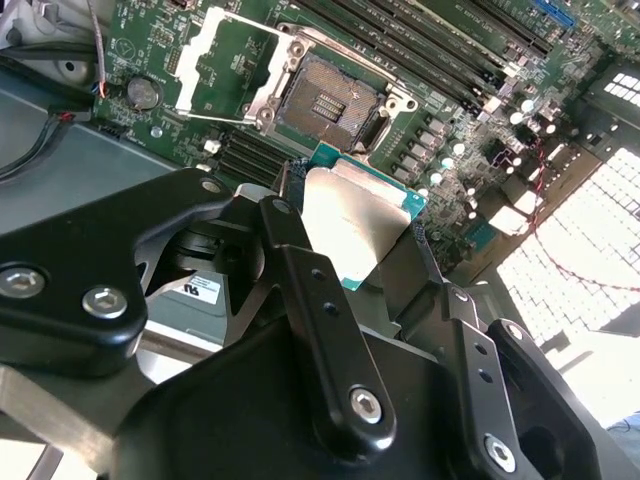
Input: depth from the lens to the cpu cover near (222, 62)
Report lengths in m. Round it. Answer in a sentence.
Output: From the viewpoint of this photo, the cpu cover near (222, 62) is 0.26 metres away.
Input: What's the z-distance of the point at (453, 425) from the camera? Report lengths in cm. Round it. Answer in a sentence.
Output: Looking through the camera, the point at (453, 425) is about 7 centimetres away.
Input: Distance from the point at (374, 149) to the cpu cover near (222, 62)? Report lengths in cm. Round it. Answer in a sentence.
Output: A string stretched from the cpu cover near (222, 62) to the point at (374, 149) would measure 12 centimetres.
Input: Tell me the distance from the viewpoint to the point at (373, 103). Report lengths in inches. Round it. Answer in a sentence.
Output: Seen from the camera, the point at (373, 103) lies at a depth of 11 inches.
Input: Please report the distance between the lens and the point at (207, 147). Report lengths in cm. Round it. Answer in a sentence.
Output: The camera sees the point at (207, 147) at a depth of 27 centimetres.
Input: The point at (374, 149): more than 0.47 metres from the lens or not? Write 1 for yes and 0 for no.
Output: 0
